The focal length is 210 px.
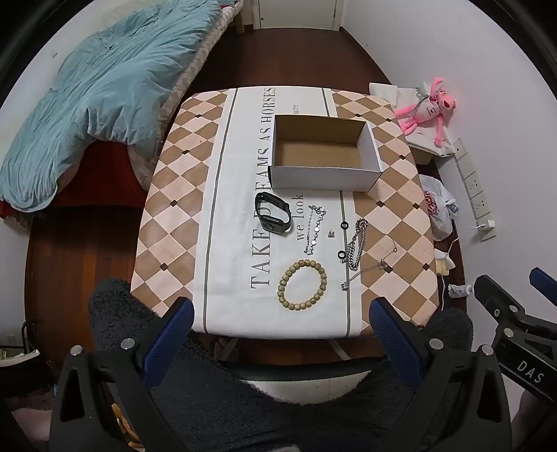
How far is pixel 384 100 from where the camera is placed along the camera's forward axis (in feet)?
1.498

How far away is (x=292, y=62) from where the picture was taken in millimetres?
1201

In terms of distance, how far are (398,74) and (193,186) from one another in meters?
1.410

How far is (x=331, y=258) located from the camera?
13.19 inches

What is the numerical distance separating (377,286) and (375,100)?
0.484 m

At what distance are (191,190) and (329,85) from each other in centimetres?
125.5

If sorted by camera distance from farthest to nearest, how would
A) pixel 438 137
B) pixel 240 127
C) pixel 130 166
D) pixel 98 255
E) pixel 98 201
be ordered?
pixel 98 255 → pixel 438 137 → pixel 98 201 → pixel 130 166 → pixel 240 127

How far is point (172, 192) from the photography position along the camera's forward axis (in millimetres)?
372

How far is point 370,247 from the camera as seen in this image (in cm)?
34.0

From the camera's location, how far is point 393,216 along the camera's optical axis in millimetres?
356

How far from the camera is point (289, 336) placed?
0.304 metres

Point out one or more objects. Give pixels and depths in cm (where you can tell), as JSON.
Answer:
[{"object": "black smartwatch", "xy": [273, 215]}, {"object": "empty white cardboard box", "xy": [326, 153], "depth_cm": 39.1}, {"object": "teal quilt", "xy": [104, 90]}, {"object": "small table", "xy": [174, 195], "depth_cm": 37.0}, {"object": "beaded bracelet", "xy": [302, 286]}, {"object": "tiny stud", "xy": [331, 234], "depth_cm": 34.6}]

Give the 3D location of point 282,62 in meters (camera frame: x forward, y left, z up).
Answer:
(1.197, -0.017, 1.290)

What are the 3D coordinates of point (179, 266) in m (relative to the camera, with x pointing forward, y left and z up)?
(0.331, 0.170, -0.050)

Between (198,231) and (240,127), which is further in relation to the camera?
(240,127)

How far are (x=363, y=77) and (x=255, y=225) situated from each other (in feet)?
5.084

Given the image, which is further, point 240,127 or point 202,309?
point 240,127

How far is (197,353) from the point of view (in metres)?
0.280
